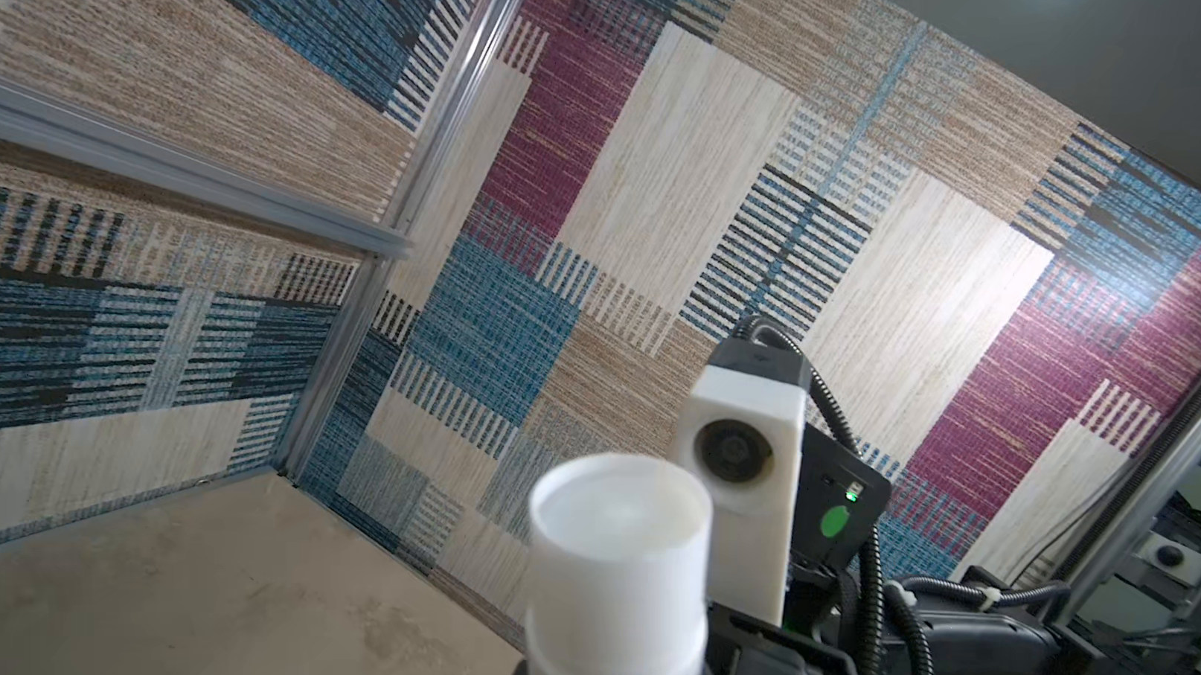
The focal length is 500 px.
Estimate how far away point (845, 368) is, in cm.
66.8
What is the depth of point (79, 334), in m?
0.458
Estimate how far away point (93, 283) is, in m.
0.446
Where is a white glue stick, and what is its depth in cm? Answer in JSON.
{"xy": [615, 622], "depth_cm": 5.8}
